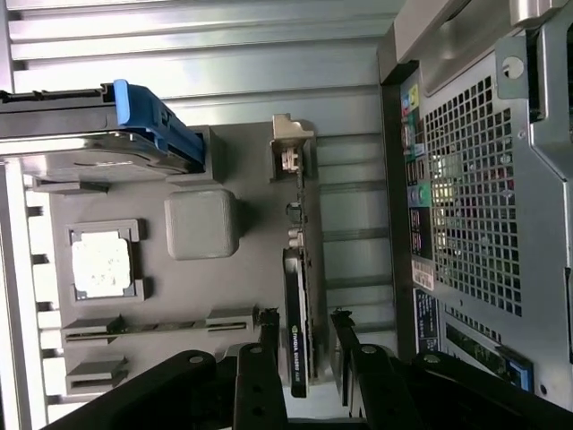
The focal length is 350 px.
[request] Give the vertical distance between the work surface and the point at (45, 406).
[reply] 0 cm
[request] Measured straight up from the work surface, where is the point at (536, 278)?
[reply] 15 cm
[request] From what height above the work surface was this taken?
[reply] 29 cm
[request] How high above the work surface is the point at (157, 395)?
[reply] 21 cm
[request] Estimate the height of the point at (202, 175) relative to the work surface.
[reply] 5 cm
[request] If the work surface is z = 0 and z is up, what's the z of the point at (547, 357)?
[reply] 15 cm
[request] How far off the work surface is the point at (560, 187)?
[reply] 16 cm
